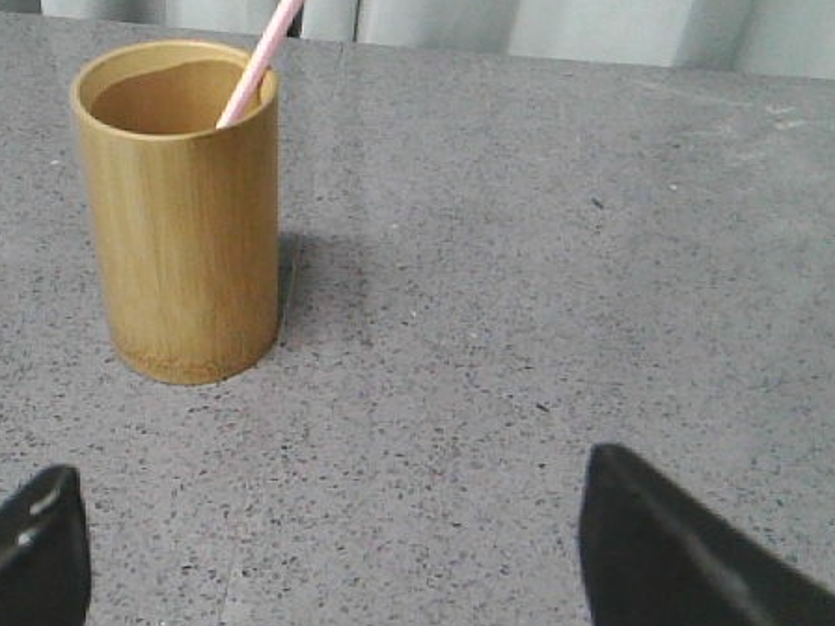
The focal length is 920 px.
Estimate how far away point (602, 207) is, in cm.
53.7
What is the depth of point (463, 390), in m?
0.416
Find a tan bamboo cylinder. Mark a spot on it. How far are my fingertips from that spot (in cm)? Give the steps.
Where the fingertips would meet: pixel (350, 524), depth: about 11.7 cm
Tan bamboo cylinder: pixel (181, 190), depth: about 34.1 cm
Ahead = object depth - fingertip depth = 34.1 - 11.7 = 22.4 cm
Right of the fingertips: about -5.7 cm
Down from the fingertips: about -6.2 cm
Distance = sqrt(ahead^2 + right^2 + down^2) = sqrt(22.4^2 + (-5.7)^2 + (-6.2)^2) = 23.9 cm
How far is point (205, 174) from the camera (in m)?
0.340
